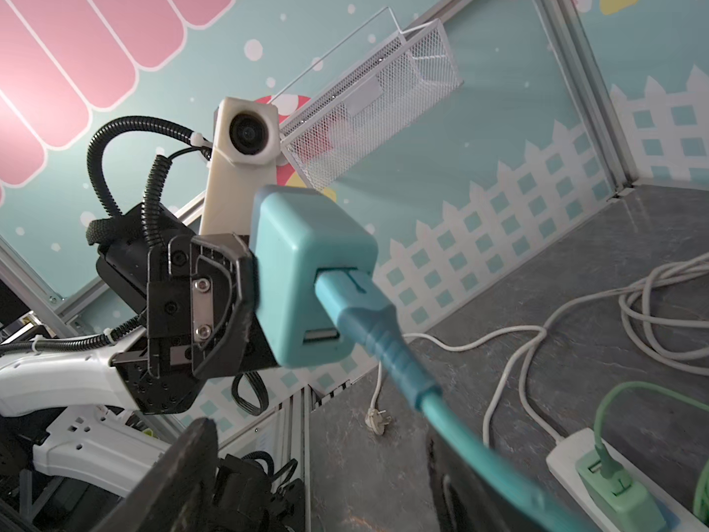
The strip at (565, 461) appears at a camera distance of 334 millimeters.
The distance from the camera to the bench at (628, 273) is 490 millimeters.
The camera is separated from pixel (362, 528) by 422 millimeters.
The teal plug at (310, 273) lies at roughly 85 millimeters from the camera.
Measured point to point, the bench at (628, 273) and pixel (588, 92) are 320 millimeters apart.
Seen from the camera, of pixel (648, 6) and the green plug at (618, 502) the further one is pixel (648, 6).
